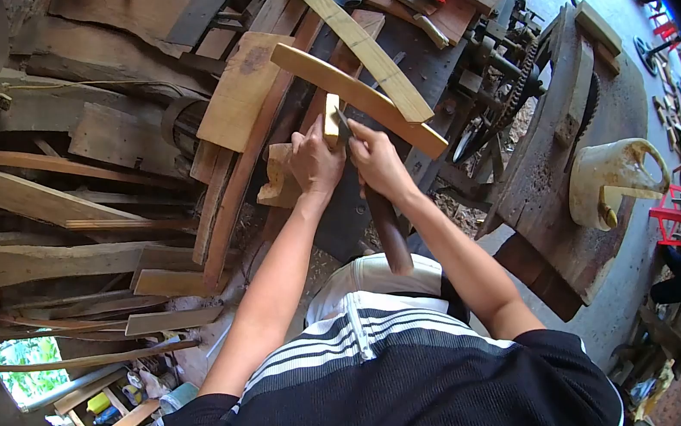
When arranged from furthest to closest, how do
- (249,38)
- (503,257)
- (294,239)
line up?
(249,38) → (503,257) → (294,239)

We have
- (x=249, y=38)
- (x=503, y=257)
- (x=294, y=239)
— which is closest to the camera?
(x=294, y=239)

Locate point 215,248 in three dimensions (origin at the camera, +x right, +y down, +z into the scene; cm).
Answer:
(-28.6, 7.8, 55.6)

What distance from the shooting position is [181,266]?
43.16 inches

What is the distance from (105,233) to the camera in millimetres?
835

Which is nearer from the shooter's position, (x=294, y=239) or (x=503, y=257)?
(x=294, y=239)

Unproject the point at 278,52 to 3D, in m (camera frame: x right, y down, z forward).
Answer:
(-0.115, -0.314, 0.435)

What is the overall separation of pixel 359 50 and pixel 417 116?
168mm

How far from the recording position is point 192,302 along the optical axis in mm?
1525

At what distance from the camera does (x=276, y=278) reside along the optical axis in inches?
12.50

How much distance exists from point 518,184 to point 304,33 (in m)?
0.520

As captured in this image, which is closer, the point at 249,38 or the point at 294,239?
the point at 294,239

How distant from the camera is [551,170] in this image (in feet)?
1.216

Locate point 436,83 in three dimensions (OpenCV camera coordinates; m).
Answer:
(0.191, -0.258, 0.457)

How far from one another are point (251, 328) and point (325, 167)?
0.826 feet

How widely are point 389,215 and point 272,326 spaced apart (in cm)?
20.9

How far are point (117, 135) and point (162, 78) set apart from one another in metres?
0.404

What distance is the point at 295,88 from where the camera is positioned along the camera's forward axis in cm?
49.6

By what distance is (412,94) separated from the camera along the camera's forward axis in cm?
39.8

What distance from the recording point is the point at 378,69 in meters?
0.413

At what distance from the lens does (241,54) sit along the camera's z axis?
0.493m

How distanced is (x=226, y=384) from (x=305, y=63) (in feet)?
1.685

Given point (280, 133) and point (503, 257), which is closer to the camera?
point (503, 257)
